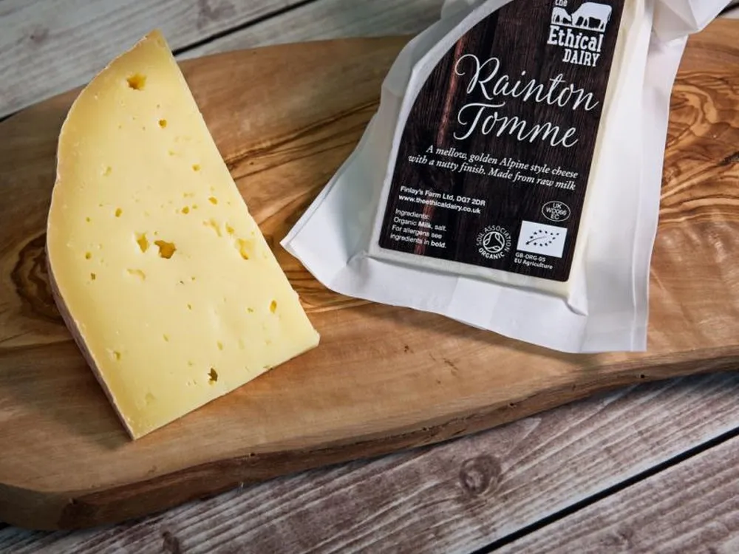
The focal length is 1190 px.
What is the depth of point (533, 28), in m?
0.365
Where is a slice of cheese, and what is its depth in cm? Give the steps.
Position in the image: (162, 250)
Edges: (111, 64), (203, 401)
Apparent span = sqrt((203 - 111)^2 + (401 - 64)^2) = 349 px
Physical span: about 10.5 cm
Distance = focal length * physical span / apparent span = 1190 * 10.5 / 349 = 35.8 cm
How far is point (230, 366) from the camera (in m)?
0.359
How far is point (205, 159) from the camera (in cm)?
36.7
